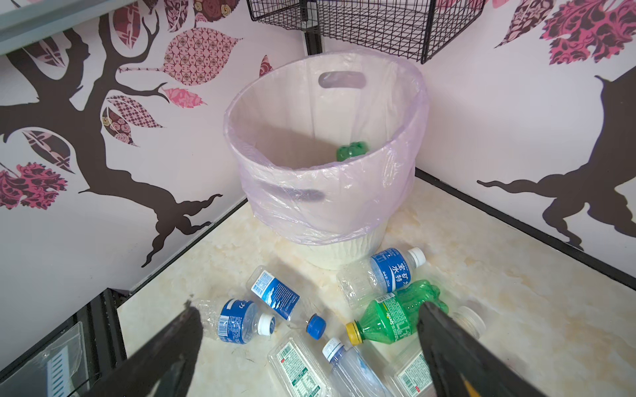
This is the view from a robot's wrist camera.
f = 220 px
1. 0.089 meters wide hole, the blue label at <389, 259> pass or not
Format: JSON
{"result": true}
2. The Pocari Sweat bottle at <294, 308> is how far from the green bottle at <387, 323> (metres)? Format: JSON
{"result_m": 0.149}
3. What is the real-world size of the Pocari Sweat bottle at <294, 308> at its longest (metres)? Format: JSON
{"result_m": 0.161}
